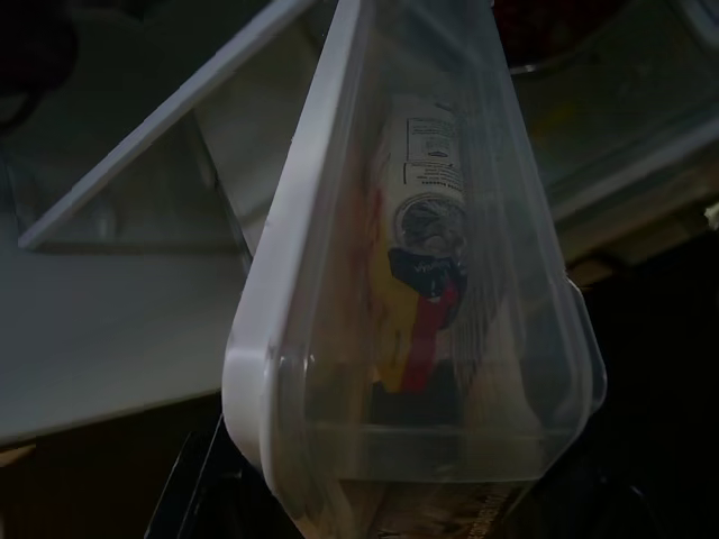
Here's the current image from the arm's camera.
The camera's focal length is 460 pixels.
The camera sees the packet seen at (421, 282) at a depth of 100 mm.
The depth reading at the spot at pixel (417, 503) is 79 mm.
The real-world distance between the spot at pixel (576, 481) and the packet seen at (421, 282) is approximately 48 mm.
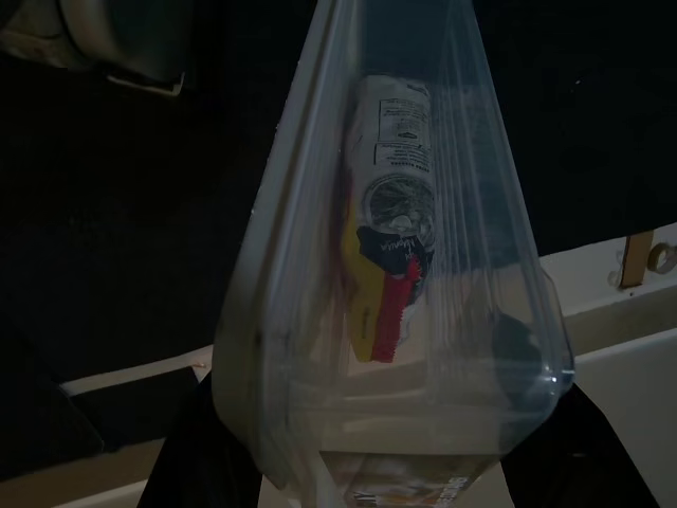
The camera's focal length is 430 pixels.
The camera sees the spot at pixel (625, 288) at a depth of 857 mm.
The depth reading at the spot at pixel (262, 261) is 79 mm.
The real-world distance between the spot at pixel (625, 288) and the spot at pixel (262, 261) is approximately 984 mm.
